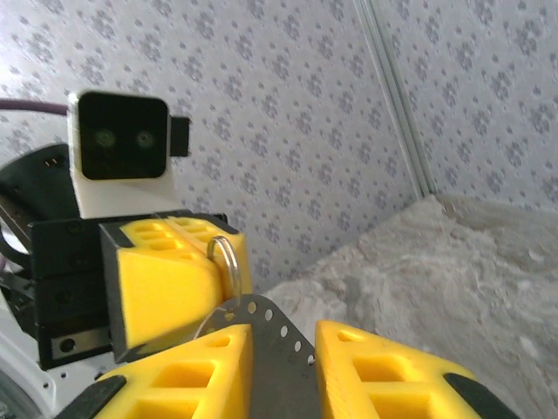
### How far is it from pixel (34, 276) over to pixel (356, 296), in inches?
21.4

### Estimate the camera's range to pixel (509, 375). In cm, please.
37.3

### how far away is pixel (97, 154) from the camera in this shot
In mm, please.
159

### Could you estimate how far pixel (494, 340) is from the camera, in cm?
41.8

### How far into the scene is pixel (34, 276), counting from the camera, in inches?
5.6

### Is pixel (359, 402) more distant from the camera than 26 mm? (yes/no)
yes

